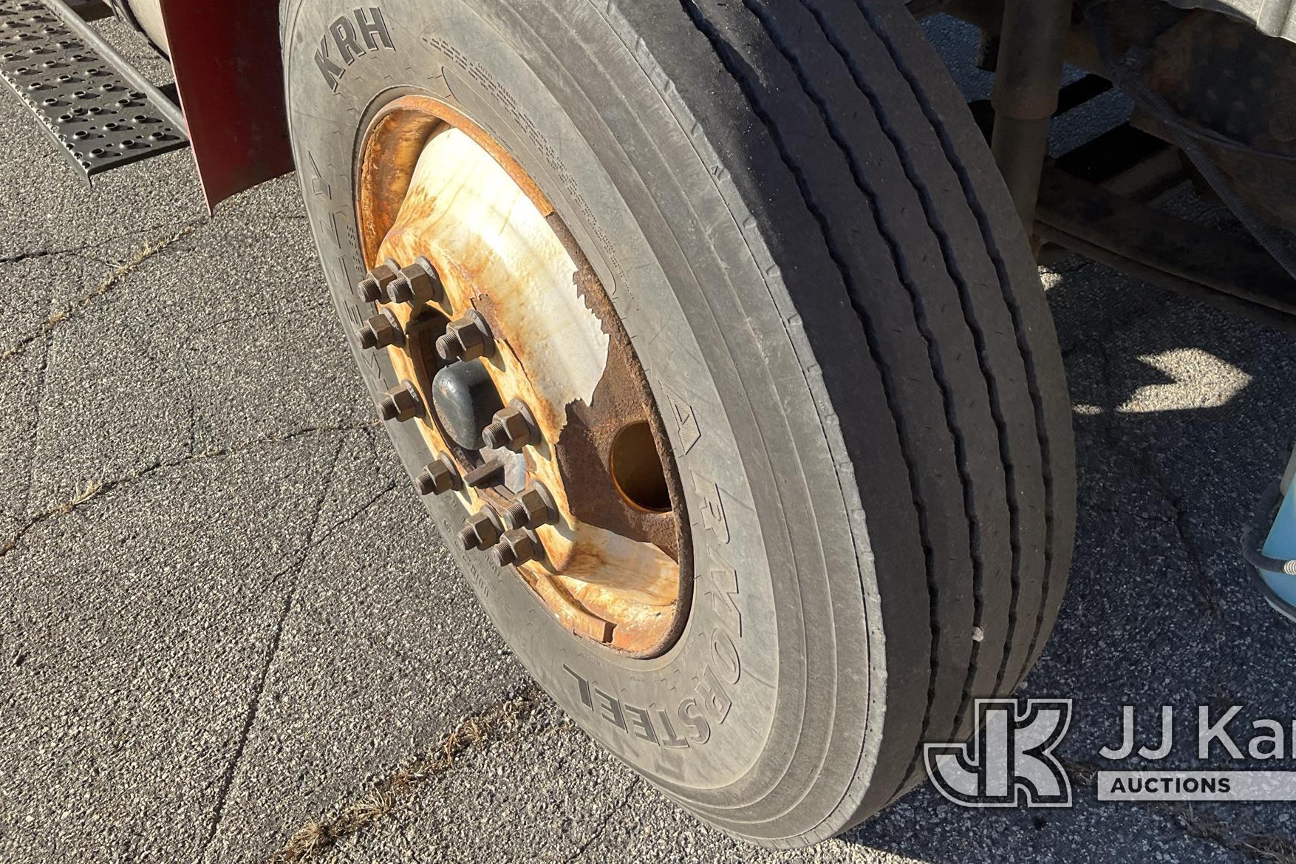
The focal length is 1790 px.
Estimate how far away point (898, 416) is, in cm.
147.6
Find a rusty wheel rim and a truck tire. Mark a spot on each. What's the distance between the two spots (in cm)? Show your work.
Rusty wheel rim: at (533, 370), depth ~ 173.8 cm
Truck tire: at (710, 286), depth ~ 145.7 cm
Difference in the image plane ~ 19.2 cm
Depth difference = 173.8 - 145.7 = 28.1 cm
Straight-line distance = sqrt(difference in the image plane**2 + depth difference**2) = sqrt(19.2**2 + 28.1**2) = 34.0 cm
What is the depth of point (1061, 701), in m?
2.056
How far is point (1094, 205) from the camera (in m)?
2.229
